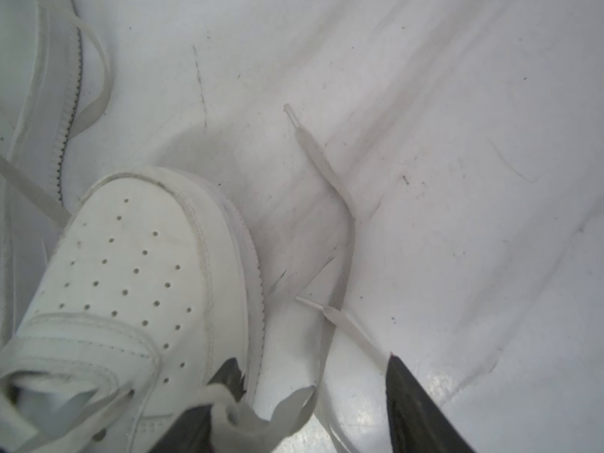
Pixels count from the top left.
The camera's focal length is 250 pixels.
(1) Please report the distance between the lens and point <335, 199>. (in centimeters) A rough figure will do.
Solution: I'd say 15 centimeters.
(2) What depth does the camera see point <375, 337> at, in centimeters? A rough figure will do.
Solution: Point <375, 337> sits about 14 centimeters away.
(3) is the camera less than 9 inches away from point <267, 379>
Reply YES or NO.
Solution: YES
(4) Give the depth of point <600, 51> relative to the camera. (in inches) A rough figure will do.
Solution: Approximately 5 inches.
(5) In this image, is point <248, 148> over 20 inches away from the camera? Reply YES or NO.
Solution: NO
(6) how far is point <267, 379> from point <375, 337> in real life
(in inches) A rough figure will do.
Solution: Around 3 inches, point to point.
